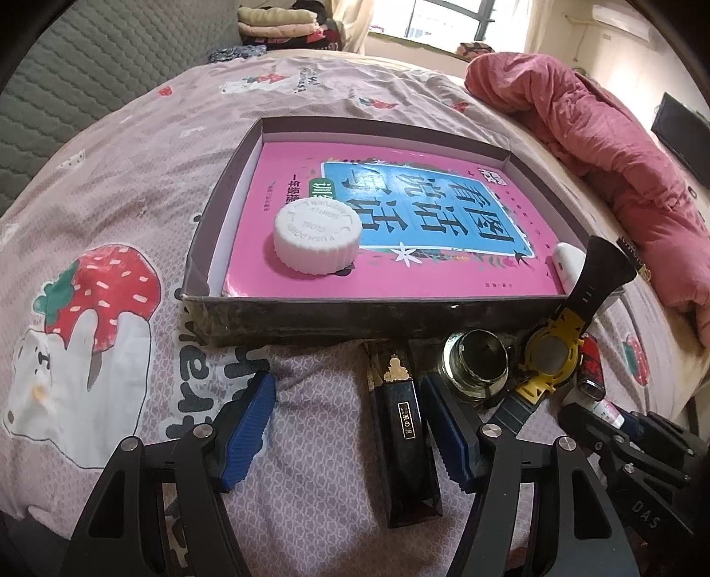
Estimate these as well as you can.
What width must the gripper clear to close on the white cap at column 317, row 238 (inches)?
About 1.8 in, judging by the image.

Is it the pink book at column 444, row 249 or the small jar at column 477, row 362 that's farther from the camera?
That's the pink book.

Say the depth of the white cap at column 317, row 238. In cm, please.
The white cap at column 317, row 238 sits about 13.8 cm away.

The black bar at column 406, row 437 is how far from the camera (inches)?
About 3.9 in from the camera.

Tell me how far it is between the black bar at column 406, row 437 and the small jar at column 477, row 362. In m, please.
Roughly 0.045 m.

